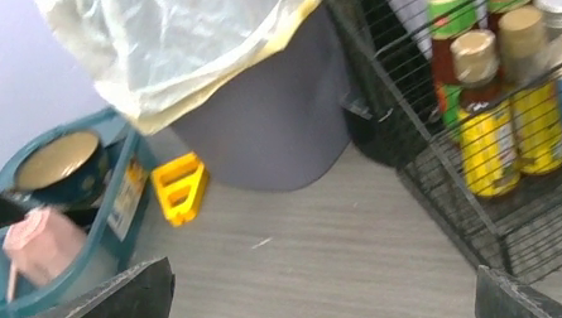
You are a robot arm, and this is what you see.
(1) Determine the distance from the surface at (85, 9) to the surface at (147, 116).
Solution: ~0.111 m
(2) More than 0.3 m between the camera and the surface at (198, 275)? Reply YES or NO.
Solution: YES
(3) Give me the range from the camera to the surface at (85, 9).
Solution: ~0.530 m
(4) How far does the camera sit from the surface at (147, 116)?
Solution: ~0.573 m
(5) how far is it the surface at (345, 307) to the surface at (273, 222)
Solution: ~0.162 m
(6) What's the length of the vector from the surface at (198, 275) to the surface at (269, 163)?
Solution: ~0.151 m
(7) Need to know if the surface at (273, 222) is further from the camera than the surface at (345, 307). Reply YES or NO.
Solution: YES
